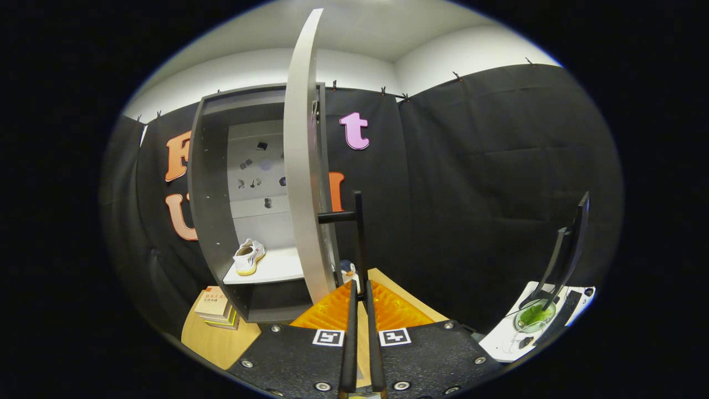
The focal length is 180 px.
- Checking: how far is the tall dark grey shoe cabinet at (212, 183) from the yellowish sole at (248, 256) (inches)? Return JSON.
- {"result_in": 11.3}
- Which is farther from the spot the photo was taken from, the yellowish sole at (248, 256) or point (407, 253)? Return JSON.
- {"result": "point (407, 253)"}
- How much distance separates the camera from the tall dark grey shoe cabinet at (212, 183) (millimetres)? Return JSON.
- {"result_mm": 431}
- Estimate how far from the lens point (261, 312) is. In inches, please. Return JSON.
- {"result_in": 17.4}
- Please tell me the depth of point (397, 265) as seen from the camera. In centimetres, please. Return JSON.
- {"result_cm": 118.6}
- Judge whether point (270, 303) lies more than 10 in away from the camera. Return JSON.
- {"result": true}
